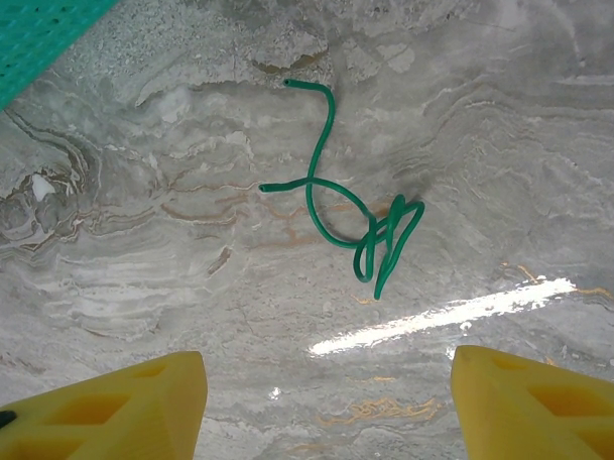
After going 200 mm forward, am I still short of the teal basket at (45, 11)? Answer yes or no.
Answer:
No
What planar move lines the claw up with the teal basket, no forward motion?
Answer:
Left by 126 mm, up by 81 mm
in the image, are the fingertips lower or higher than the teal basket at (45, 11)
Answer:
Lower
